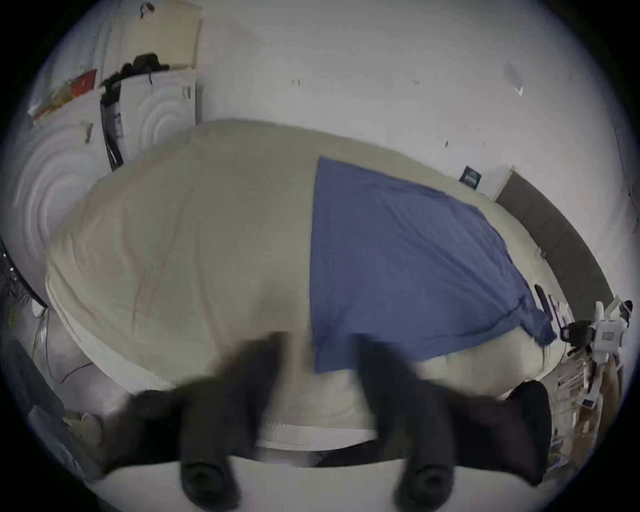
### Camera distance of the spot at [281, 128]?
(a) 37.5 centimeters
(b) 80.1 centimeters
(b)

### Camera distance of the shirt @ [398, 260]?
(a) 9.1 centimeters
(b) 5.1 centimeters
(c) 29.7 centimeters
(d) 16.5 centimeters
(c)

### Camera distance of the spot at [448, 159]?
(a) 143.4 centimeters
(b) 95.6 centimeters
(b)

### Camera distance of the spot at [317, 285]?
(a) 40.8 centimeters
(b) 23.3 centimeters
(b)

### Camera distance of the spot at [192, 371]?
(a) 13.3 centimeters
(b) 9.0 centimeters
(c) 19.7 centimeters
(a)

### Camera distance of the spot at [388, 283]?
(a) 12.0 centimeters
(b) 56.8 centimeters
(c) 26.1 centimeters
(c)

